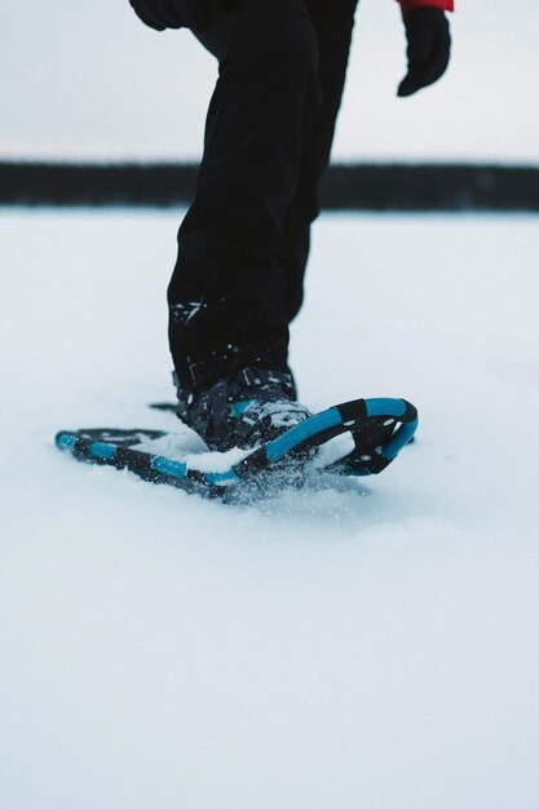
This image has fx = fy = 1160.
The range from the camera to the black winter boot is 191 cm.
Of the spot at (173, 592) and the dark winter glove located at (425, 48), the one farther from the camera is the dark winter glove located at (425, 48).
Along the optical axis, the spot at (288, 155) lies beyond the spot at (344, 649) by 47 cm.
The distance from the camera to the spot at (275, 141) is 194 cm.
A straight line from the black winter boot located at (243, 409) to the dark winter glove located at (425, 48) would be 79 cm long.
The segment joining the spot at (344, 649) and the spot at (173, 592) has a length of 25 cm.
